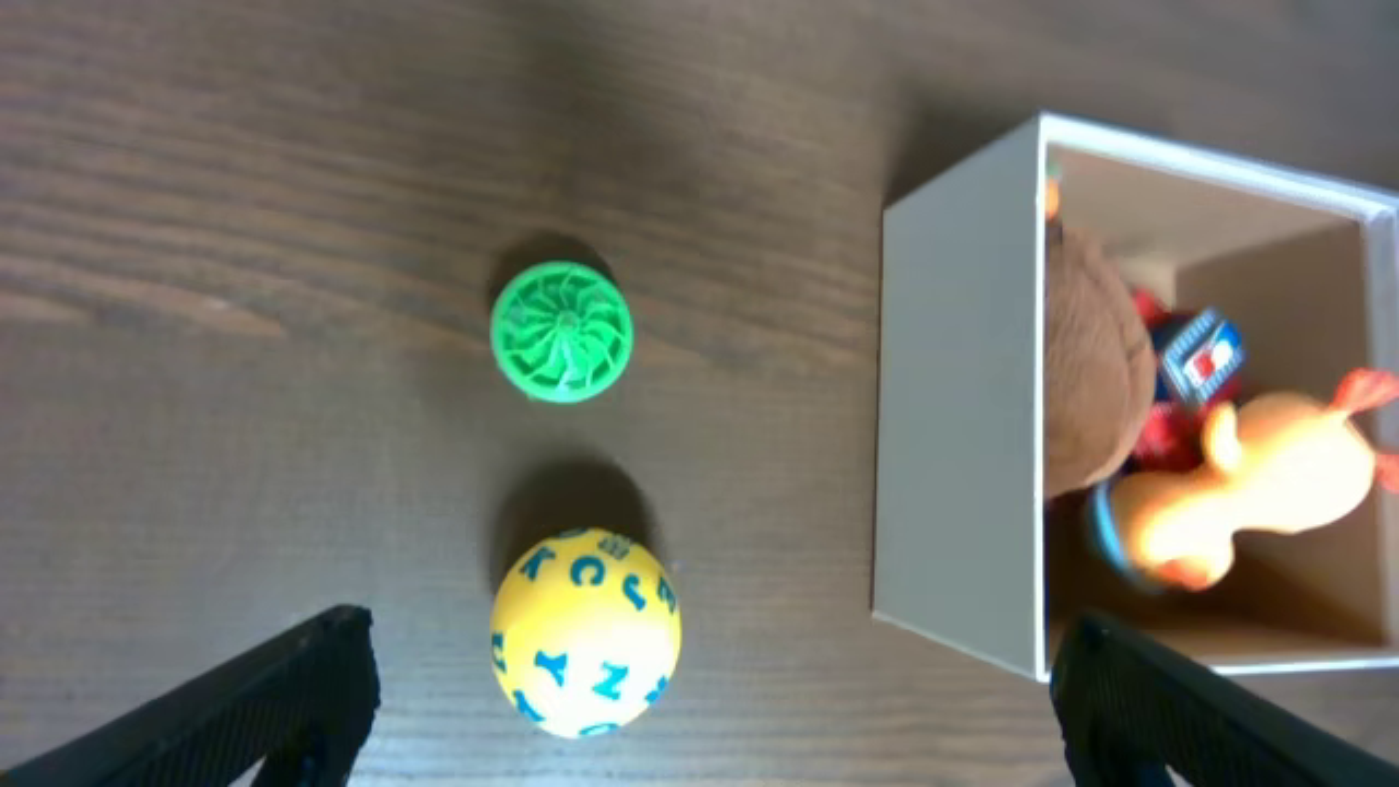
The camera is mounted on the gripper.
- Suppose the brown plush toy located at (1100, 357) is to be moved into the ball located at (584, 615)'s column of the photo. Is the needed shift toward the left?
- Yes.
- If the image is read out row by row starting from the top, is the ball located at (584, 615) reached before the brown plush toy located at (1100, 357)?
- No.
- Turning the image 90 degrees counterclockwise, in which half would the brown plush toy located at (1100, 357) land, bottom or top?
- Top.
